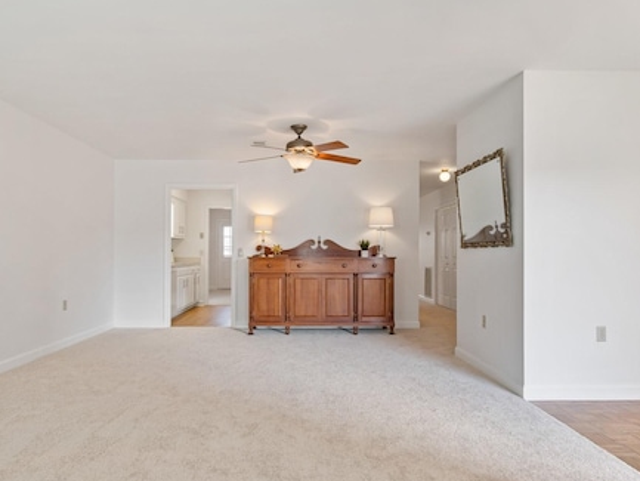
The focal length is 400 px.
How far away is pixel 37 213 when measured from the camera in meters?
3.83

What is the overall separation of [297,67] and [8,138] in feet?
8.95

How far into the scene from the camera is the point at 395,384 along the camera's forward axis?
324cm

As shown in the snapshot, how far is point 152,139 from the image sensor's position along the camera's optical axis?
4.63m

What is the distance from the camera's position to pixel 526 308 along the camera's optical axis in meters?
3.04

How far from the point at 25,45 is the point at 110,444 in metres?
2.50

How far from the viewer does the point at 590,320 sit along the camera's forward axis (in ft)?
10.1

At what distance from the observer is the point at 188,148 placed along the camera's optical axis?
503cm

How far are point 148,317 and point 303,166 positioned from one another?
323 centimetres

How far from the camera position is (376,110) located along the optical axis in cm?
379

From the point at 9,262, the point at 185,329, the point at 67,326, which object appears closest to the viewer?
the point at 9,262

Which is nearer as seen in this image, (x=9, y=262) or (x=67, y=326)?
(x=9, y=262)

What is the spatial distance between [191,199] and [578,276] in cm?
733

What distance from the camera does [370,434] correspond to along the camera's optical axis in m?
2.29

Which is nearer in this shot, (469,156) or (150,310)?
(469,156)

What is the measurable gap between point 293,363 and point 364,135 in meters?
2.60

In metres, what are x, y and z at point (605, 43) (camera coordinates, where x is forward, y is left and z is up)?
(2.72, -1.81, 1.25)

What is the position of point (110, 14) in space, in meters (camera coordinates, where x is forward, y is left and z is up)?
(2.18, 1.17, 1.25)

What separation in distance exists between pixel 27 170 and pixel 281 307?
3.15 metres

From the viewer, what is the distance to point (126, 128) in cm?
419

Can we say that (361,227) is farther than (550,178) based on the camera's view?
Yes

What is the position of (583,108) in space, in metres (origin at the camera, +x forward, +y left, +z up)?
(3.15, -1.95, 0.98)

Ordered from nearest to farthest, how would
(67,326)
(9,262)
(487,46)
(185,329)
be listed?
(487,46) < (9,262) < (67,326) < (185,329)
